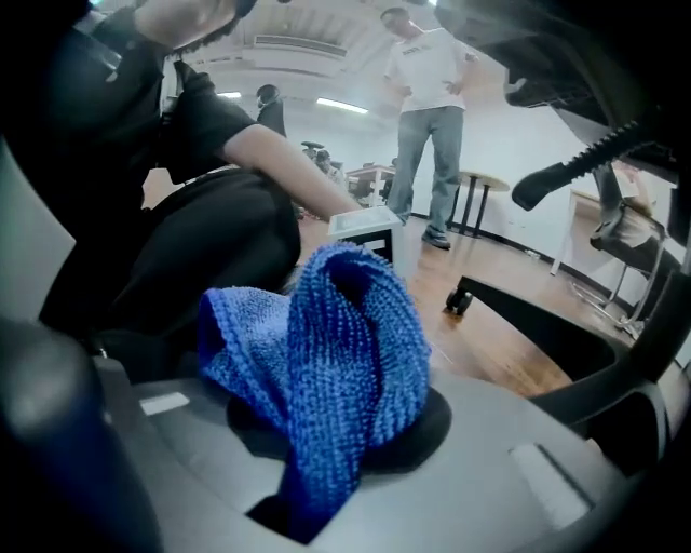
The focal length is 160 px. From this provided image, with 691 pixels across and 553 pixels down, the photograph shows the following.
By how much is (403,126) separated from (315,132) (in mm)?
3495

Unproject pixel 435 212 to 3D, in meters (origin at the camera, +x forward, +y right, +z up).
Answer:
(0.940, 0.597, 0.383)

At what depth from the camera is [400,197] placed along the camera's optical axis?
37.17 inches

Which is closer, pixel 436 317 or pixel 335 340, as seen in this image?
pixel 335 340

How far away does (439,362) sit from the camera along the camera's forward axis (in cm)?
22.3

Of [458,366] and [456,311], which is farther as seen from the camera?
[456,311]

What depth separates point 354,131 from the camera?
3319 mm

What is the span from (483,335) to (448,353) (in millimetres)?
118

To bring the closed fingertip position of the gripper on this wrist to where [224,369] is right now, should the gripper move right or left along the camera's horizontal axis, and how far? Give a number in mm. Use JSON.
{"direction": "left", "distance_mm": 43}

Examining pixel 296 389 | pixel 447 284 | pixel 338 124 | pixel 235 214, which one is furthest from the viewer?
pixel 338 124

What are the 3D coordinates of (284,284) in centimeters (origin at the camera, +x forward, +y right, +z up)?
(21.7, -8.2, -1.9)

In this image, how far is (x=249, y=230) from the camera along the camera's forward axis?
0.538ft

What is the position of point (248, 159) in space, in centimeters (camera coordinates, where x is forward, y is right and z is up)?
(20.8, -15.2, 17.9)

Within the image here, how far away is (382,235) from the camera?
12.9 cm

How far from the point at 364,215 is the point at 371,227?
0.103 feet

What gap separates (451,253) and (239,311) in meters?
1.080

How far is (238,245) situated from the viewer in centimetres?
15.3

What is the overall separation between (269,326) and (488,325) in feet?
1.473

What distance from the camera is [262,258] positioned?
0.588ft

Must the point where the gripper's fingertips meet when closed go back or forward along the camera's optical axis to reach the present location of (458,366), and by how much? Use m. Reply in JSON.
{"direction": "forward", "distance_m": 0.105}

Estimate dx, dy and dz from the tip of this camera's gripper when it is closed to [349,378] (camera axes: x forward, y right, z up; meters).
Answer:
(-0.053, 0.009, 0.014)

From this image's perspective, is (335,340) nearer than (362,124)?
Yes

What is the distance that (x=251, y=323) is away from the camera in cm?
6.5

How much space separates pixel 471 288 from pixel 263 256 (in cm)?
36.4

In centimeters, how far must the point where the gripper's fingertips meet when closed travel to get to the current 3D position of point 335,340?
5.6

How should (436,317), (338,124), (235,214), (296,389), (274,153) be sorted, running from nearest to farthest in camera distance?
(296,389) < (235,214) < (274,153) < (436,317) < (338,124)

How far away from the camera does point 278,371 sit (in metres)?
0.055
